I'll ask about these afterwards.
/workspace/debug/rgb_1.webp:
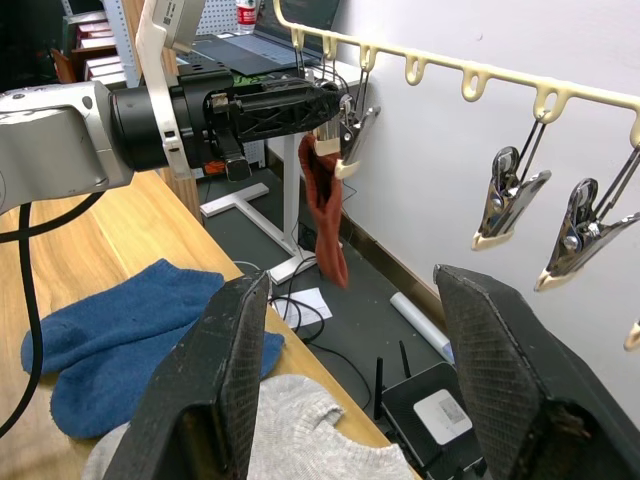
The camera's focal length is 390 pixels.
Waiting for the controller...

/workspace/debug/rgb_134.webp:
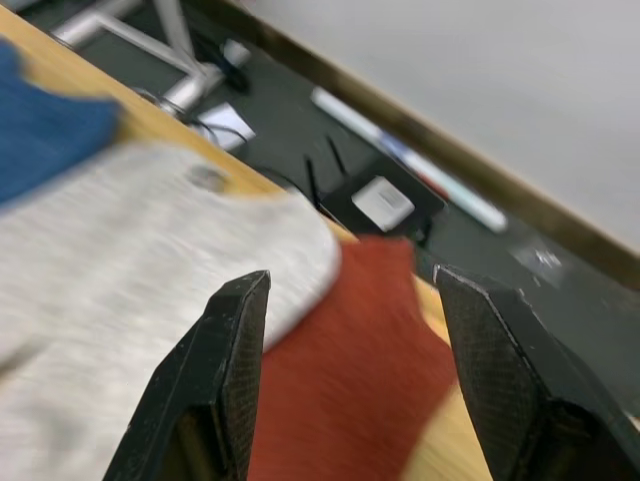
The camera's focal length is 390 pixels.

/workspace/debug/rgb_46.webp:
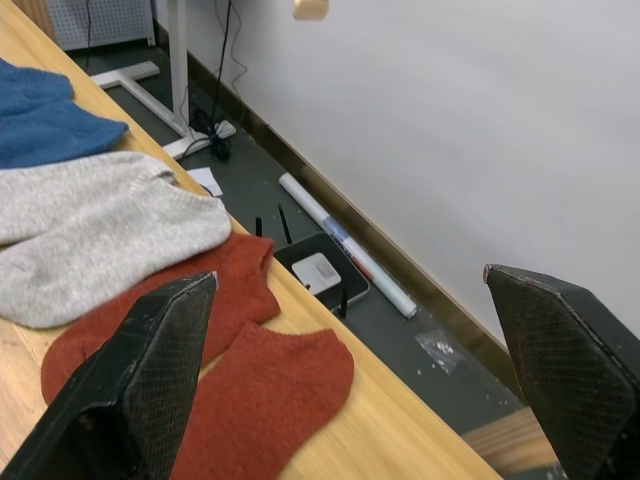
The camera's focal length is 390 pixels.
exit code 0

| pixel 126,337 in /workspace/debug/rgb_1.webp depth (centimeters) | 35.7 |
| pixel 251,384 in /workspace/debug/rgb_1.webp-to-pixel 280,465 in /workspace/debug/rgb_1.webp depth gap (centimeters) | 20.5 |
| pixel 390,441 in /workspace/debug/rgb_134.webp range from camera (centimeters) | 16.7 |
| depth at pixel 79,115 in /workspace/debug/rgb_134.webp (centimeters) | 24.9 |
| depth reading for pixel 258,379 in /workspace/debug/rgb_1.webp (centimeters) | 8.4 |
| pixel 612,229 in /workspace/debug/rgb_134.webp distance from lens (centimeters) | 83.8 |
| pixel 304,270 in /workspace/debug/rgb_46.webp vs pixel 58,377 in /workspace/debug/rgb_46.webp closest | pixel 58,377 in /workspace/debug/rgb_46.webp |
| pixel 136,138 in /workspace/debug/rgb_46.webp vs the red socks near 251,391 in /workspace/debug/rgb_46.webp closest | red socks near 251,391 in /workspace/debug/rgb_46.webp |
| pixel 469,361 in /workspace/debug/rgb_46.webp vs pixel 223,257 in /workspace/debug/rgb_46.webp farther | pixel 469,361 in /workspace/debug/rgb_46.webp |
